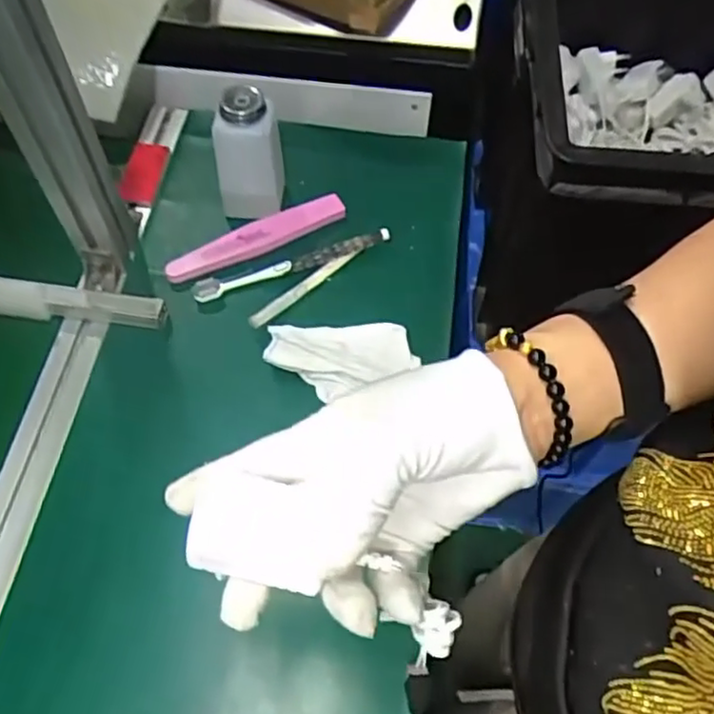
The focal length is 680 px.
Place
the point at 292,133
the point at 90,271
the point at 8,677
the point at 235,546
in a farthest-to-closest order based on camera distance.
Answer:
the point at 292,133
the point at 90,271
the point at 8,677
the point at 235,546

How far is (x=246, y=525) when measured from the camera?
28.6 centimetres

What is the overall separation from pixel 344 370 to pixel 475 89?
404 millimetres

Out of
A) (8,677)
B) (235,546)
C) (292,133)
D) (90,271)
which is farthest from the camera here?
(292,133)

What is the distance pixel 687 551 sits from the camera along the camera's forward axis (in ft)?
0.807

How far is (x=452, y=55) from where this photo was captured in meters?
0.740

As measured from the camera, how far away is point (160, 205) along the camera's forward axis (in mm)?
665

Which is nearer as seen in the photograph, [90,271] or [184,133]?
[90,271]

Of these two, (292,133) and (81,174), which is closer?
(81,174)

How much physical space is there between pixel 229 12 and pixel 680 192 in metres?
0.521

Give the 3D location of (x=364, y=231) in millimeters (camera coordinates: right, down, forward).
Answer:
(7, -116, 627)

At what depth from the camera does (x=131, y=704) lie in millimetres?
504

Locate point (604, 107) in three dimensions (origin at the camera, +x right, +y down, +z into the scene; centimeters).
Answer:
(29.4, -29.6, 80.1)

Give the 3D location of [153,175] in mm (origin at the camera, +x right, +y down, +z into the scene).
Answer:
(-201, -180, 670)

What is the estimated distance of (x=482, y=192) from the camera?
0.876m

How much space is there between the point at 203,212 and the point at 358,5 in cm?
25.1

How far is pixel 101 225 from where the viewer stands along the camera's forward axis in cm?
56.3

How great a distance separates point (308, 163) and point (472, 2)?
23.4 cm

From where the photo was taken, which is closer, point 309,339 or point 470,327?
point 309,339

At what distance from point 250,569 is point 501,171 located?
0.691 m

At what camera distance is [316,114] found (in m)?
0.819

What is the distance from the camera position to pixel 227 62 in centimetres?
76.7

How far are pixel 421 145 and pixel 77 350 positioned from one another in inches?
15.27
